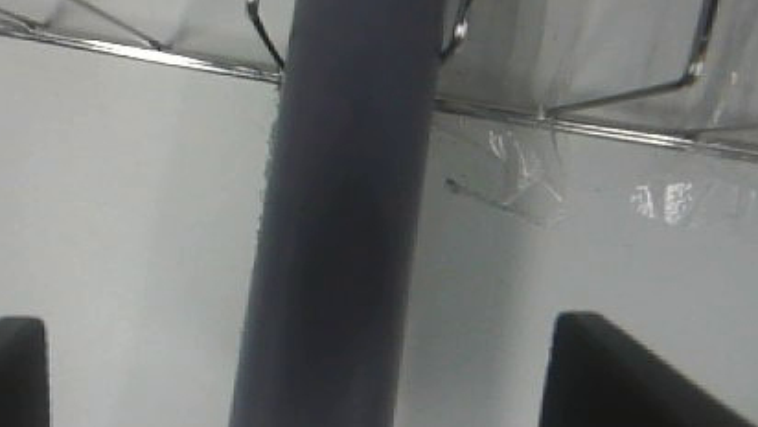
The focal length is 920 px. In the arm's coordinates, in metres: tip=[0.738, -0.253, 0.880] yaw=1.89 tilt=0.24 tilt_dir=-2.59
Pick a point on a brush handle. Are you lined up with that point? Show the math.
Brush handle: at (350, 194)
Spot straight below the gripper: (305, 265)
Gap right in the image ≈ 0.009 m
Gap up in the image ≈ 0.013 m
Image right, in the arm's axes = (cos(yaw), sin(yaw)) = (cos(1.89), sin(1.89)) = (-0.314, 0.949)
Image up, in the arm's axes = (-sin(yaw), cos(yaw)) = (-0.949, -0.314)
Move = gap right × image right + gap up × image up = 0.009 × (-0.314, 0.949) + 0.013 × (-0.949, -0.314) = (-0.015, 0.004) m
Goal = tip + move = (0.738, -0.253) + (-0.015, 0.004) = (0.723, -0.249) m
Length of the move = √((-0.015)² + 0.004²) = 0.016 m
Lined up (within 0.02 m)? 0.016 < 0.02, so yes
